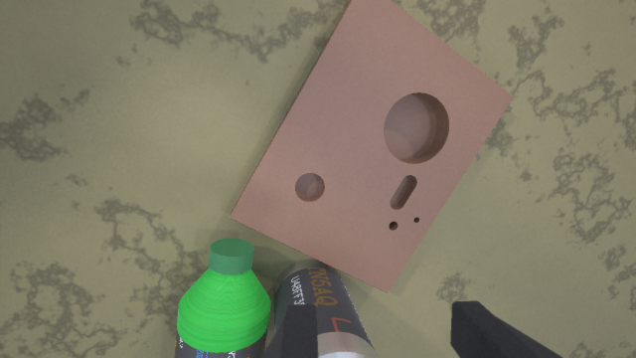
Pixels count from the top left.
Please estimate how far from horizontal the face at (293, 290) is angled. roughly 90°
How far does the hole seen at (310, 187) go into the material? roughly 1.0 cm
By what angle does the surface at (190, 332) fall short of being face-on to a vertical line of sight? roughly 36°
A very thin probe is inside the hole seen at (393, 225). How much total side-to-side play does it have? roughly 0.8 cm
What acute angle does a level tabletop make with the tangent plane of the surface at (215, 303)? roughly 37°
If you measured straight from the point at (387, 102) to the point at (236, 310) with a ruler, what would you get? roughly 17.8 cm
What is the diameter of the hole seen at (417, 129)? roughly 5.4 cm
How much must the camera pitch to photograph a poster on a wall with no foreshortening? roughly 75°
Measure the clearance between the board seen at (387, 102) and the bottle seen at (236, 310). roughly 1.0 cm
